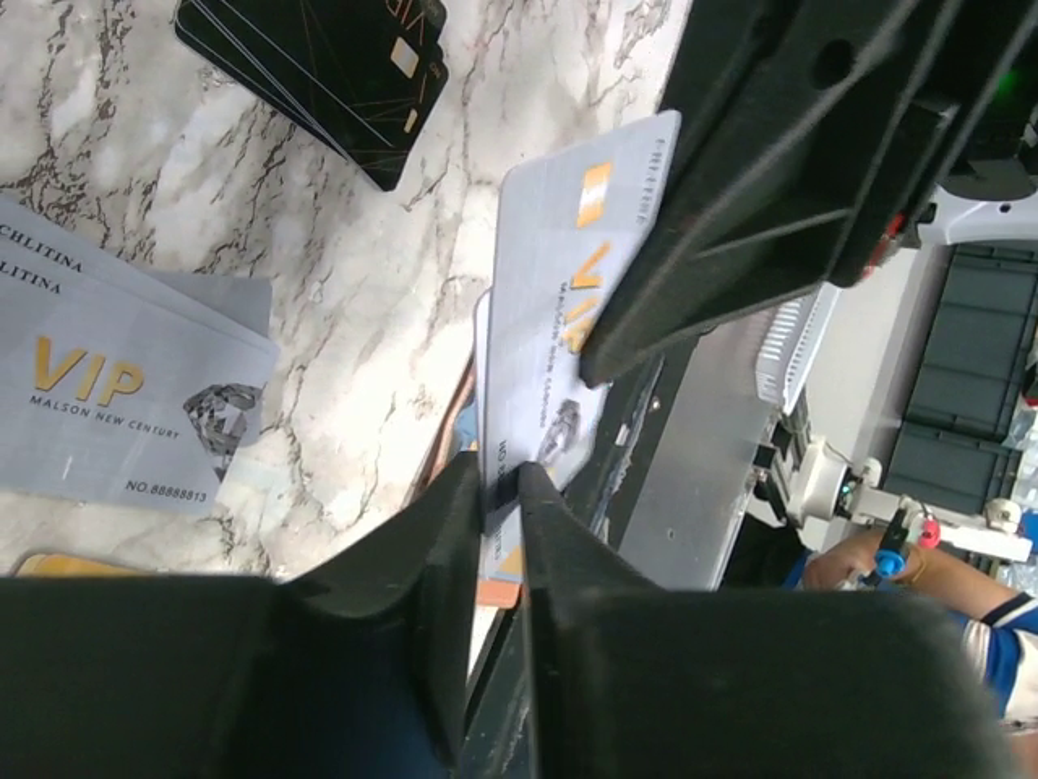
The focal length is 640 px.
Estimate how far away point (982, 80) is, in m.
0.141
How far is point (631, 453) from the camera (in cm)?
48.4
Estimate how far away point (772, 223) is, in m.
0.152
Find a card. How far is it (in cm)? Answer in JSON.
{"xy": [578, 210], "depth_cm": 11.6}
